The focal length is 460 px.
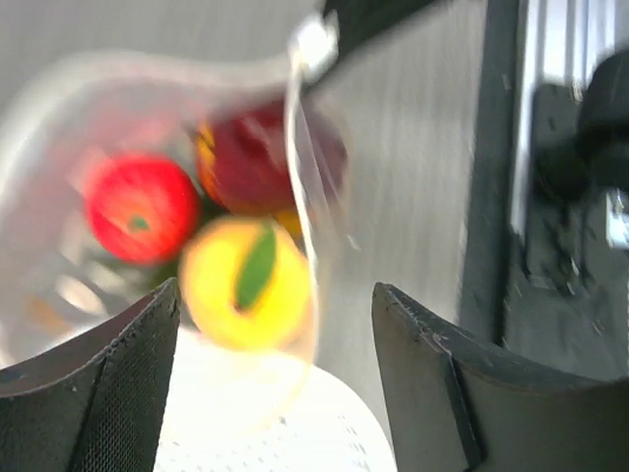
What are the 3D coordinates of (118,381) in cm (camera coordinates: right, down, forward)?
(-3.9, 2.9, 9.0)

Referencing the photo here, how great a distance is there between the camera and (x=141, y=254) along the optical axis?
25.3 cm

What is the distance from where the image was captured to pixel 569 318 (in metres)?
0.398

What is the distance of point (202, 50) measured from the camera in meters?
0.447

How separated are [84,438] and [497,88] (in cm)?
49.6

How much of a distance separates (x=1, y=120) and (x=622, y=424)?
50.2 cm

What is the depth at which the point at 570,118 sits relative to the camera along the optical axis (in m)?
0.448

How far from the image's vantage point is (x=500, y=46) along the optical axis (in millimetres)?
484

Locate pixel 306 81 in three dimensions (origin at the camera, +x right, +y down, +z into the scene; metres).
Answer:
(-0.003, -0.058, 0.175)

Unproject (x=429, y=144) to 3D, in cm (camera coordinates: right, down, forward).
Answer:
(10.8, -8.6, 43.8)

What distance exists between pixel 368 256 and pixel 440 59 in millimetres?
217

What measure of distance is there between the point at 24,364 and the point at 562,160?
424 mm

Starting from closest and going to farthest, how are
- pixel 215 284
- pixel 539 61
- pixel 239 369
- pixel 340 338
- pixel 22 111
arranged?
1. pixel 215 284
2. pixel 239 369
3. pixel 340 338
4. pixel 22 111
5. pixel 539 61

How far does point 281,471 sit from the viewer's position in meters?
0.347

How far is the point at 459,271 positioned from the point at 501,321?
0.056 meters

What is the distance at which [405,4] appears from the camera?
0.156 m

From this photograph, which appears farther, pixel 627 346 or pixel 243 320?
pixel 627 346

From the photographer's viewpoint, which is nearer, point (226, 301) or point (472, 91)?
point (226, 301)

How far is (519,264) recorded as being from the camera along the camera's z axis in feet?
1.351

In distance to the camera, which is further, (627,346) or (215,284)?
(627,346)

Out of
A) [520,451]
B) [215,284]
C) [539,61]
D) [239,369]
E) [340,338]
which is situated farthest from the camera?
[539,61]

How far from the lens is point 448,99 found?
1.486 feet

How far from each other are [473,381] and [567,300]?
1.240 ft
